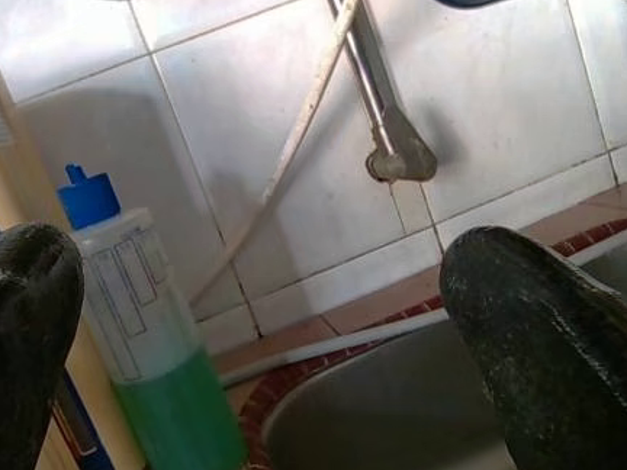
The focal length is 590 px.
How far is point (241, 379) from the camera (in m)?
0.48
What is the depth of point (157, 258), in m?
0.34
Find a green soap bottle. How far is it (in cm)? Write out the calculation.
Pixel: (156, 364)
Endpoints: (97, 346), (188, 308)
Span in pixels = √((188 - 97)² + (346 - 308)²) = 99 px
Actual span ≈ 5.8 cm
Depth = focal length · actual span / span in pixels = 590 · 5.8 / 99 = 34.6 cm
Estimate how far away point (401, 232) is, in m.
0.56
